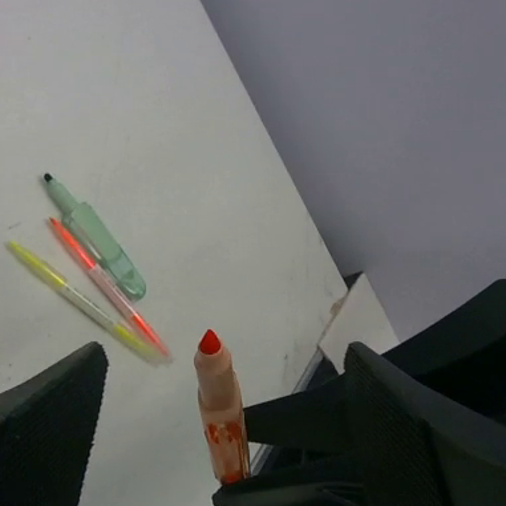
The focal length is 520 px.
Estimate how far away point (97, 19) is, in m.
0.47
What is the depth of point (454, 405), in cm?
10.0
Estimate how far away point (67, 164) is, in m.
0.40
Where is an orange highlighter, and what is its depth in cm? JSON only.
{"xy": [219, 396], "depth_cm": 15.6}
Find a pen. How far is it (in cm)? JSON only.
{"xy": [86, 259], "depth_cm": 37.9}
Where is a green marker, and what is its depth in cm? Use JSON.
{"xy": [81, 219], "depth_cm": 37.8}
